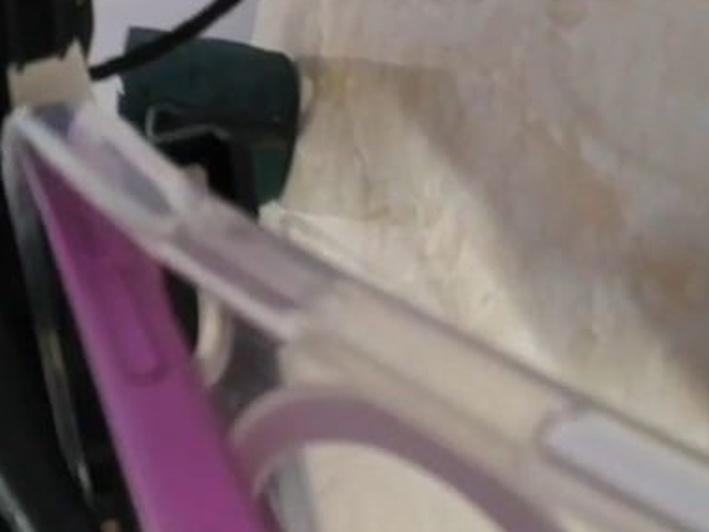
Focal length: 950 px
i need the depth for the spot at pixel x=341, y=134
about 384mm
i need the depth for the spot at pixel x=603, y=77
about 195mm
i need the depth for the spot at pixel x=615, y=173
about 188mm
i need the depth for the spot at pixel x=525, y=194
about 225mm
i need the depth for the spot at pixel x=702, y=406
about 155mm
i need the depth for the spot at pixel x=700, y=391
about 156mm
